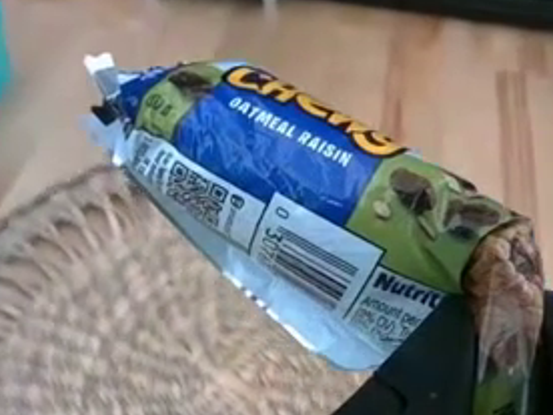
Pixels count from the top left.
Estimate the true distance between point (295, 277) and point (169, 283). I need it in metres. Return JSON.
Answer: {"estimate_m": 0.297}
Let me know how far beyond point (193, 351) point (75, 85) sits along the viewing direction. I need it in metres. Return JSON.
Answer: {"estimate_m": 0.153}
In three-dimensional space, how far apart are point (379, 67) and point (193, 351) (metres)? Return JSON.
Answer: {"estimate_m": 0.289}
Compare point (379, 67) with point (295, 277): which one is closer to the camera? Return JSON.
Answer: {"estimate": "point (295, 277)"}
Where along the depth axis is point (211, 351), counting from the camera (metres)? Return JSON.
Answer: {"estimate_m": 0.377}
